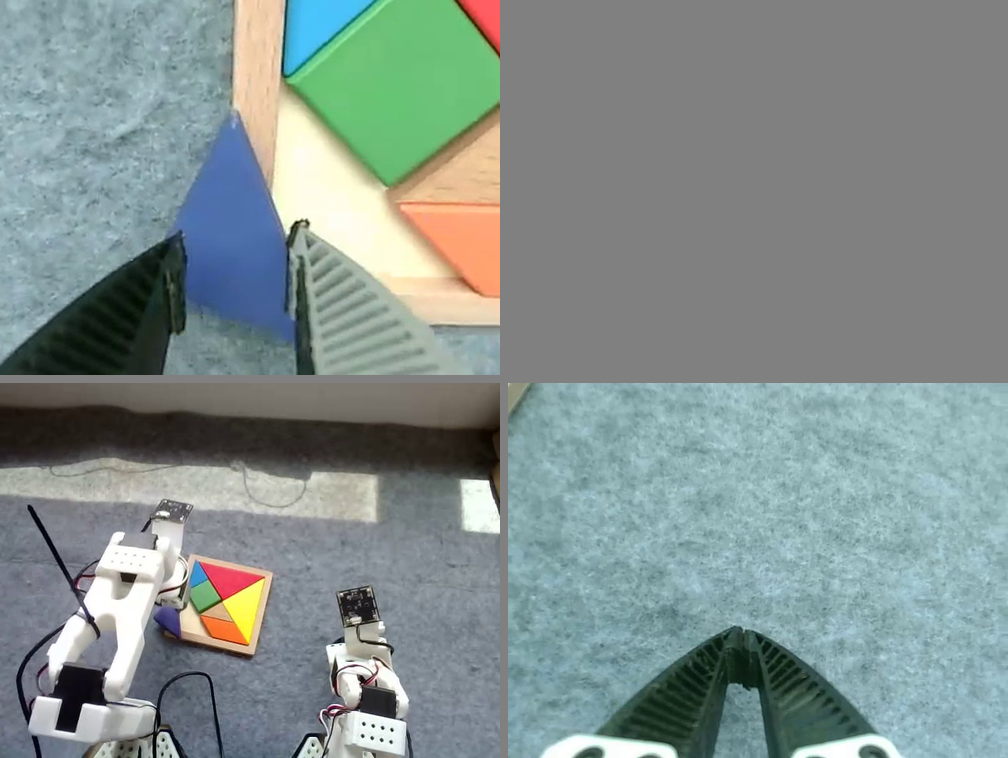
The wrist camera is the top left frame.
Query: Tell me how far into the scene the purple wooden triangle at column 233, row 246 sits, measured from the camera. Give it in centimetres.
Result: About 13.4cm
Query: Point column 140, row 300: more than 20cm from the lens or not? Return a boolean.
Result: False
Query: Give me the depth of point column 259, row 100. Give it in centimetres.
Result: About 13.1cm
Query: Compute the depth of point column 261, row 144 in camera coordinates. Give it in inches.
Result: About 5.3in
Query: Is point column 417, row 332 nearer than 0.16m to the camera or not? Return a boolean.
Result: True
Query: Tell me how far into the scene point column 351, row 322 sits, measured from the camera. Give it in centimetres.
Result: About 10.1cm
